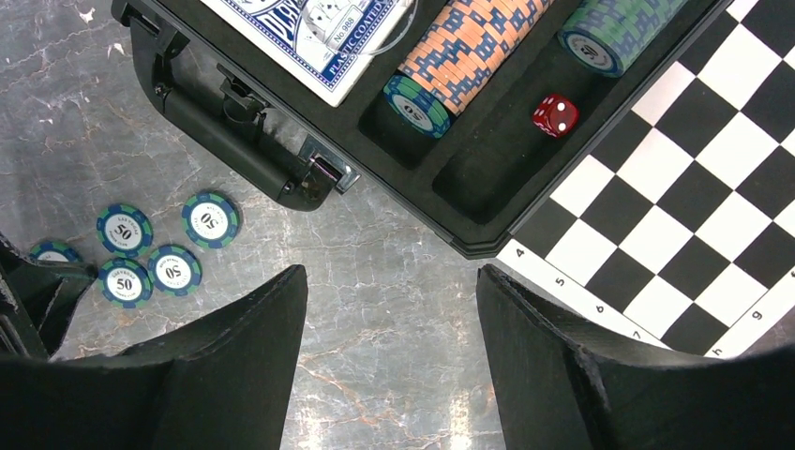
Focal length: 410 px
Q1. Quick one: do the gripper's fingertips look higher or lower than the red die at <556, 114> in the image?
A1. In the image, the gripper's fingertips appear lower than the red die at <556, 114>.

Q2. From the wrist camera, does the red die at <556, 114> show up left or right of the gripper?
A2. Easy: right.

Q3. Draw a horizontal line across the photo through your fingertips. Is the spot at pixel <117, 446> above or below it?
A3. The spot at pixel <117, 446> appears below the fingertips in the photo.

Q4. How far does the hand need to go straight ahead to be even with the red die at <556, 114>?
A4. 10.3 centimeters in the pointing direction.

